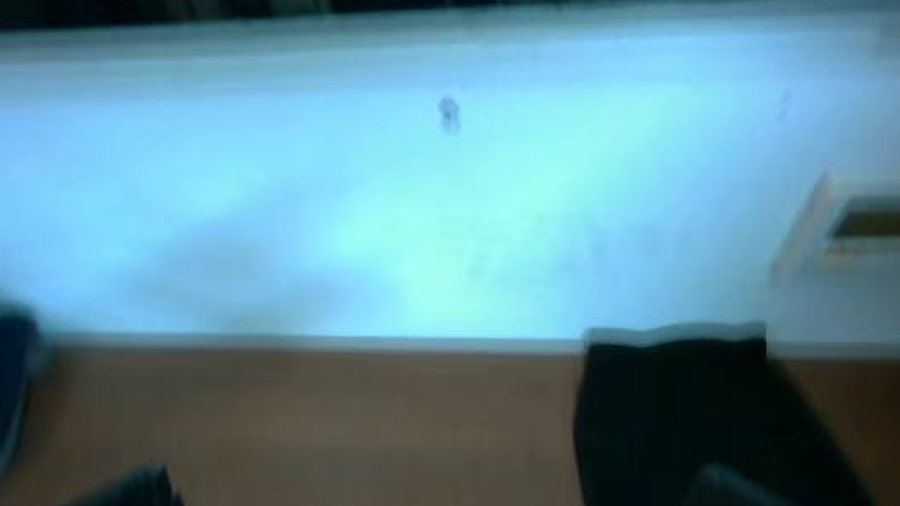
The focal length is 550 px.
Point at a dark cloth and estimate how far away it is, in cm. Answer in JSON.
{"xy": [689, 403], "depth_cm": 63.5}
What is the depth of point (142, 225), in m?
0.604
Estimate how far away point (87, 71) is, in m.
0.480
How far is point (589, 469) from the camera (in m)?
0.597
